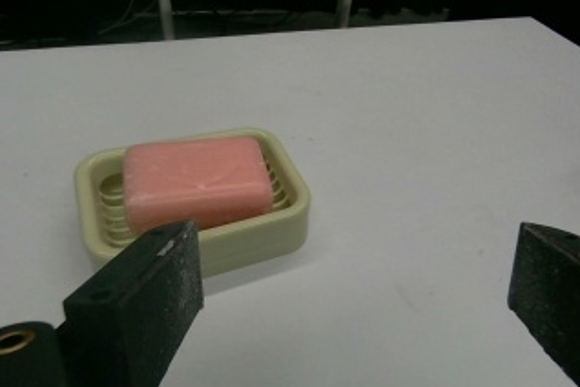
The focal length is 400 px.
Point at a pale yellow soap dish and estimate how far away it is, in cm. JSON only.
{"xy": [243, 241], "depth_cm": 21.6}
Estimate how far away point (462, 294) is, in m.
0.24
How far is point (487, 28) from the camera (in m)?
0.56
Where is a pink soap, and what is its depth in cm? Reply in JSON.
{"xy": [197, 179], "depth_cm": 20.9}
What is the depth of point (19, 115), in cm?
28.9
